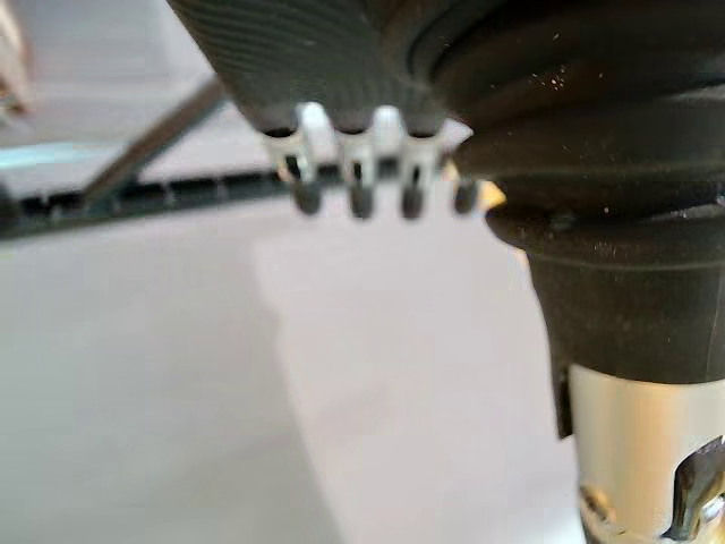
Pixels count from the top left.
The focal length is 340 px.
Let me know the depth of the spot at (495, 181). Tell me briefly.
Depth: 0.067 m.
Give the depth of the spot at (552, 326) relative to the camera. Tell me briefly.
It's 0.070 m away.
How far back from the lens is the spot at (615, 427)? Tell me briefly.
0.060 m or so.
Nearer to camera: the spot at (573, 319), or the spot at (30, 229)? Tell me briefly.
The spot at (573, 319) is the nearer one.
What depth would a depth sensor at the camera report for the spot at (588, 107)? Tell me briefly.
0.048 m or so.
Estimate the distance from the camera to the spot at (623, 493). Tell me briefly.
I'd say 0.060 m.
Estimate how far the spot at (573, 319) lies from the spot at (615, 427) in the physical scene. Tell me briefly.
I'd say 0.020 m.
